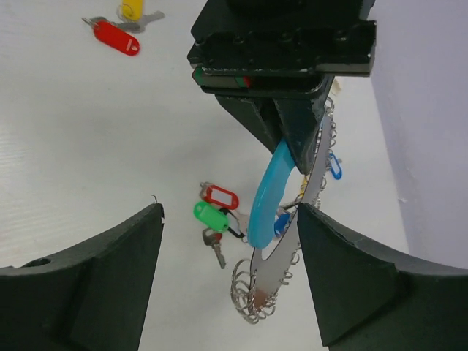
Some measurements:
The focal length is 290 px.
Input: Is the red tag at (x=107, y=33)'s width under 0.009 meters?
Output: no
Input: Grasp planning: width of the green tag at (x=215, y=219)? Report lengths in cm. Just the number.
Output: 2.1
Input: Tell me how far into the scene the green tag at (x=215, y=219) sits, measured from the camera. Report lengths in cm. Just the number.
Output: 33.7
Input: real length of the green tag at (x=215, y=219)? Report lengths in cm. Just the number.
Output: 4.8
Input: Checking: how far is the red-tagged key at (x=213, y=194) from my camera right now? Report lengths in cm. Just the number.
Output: 34.0
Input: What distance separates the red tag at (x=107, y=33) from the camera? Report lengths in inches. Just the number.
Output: 11.8
